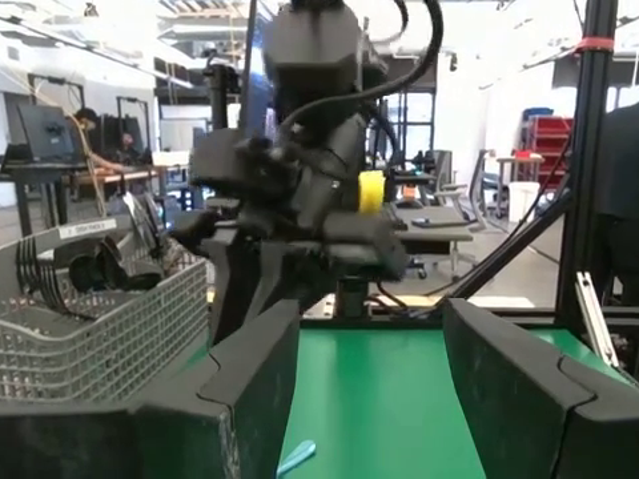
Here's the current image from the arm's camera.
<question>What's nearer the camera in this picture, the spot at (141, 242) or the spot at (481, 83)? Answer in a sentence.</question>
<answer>Of the spot at (141, 242) and the spot at (481, 83), the camera is closer to the spot at (141, 242).</answer>
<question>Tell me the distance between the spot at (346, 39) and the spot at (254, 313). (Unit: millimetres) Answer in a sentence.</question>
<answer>The distance separating the spot at (346, 39) and the spot at (254, 313) is roughly 180mm.</answer>
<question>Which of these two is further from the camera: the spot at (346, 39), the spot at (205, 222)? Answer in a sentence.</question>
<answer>Between the spot at (205, 222) and the spot at (346, 39), the one that lies farther from the camera is the spot at (205, 222).</answer>
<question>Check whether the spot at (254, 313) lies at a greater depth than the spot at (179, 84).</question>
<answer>nope</answer>
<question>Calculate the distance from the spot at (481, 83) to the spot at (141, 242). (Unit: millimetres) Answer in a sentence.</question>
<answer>The direct distance between the spot at (481, 83) and the spot at (141, 242) works out to 5052mm.</answer>
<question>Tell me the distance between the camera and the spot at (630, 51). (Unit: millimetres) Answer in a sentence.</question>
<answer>From the viewpoint of this photo, the spot at (630, 51) is 4515mm away.</answer>
